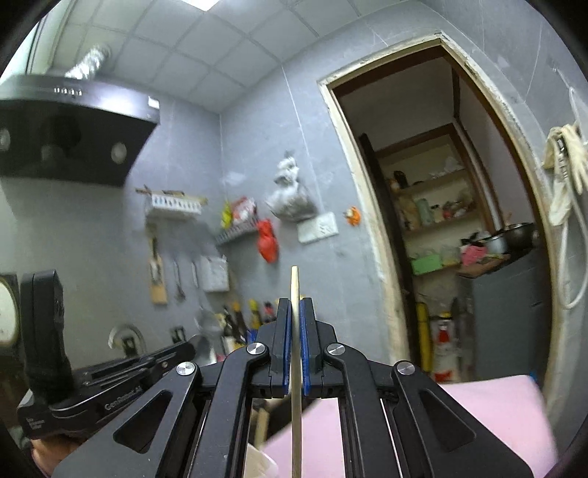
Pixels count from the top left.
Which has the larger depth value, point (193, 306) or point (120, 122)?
point (193, 306)
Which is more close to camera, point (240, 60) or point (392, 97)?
point (240, 60)
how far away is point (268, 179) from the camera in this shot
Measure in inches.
42.8 inches
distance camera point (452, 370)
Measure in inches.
46.6 inches
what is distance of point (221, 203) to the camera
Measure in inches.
49.2 inches
